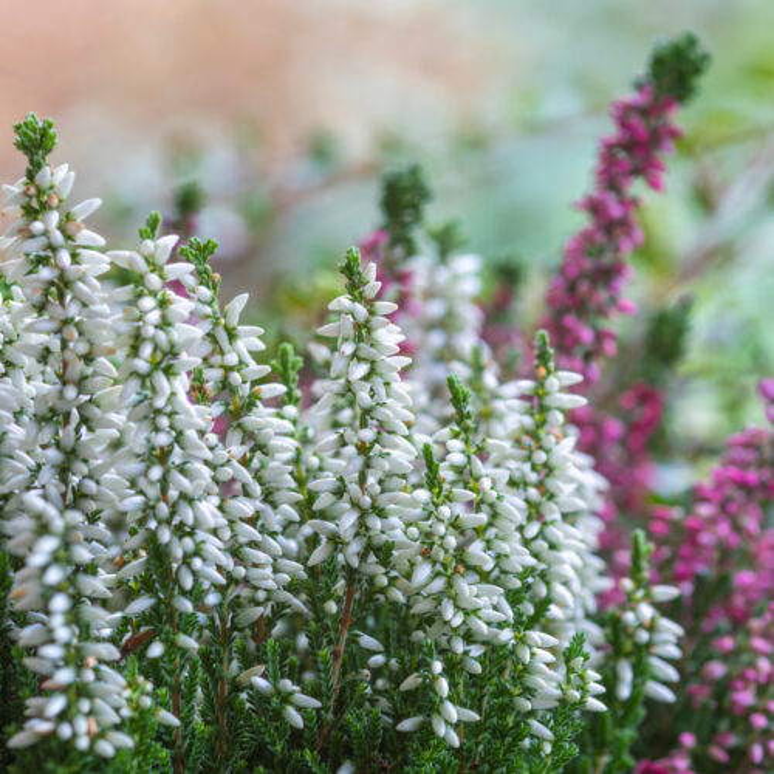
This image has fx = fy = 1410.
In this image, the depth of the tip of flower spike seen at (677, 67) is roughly 35 centimeters.
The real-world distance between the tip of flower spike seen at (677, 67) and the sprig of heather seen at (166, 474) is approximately 18 centimeters.
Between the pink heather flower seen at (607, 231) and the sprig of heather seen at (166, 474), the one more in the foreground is the sprig of heather.
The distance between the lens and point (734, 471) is 34 centimeters.
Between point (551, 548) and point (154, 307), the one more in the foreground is point (154, 307).
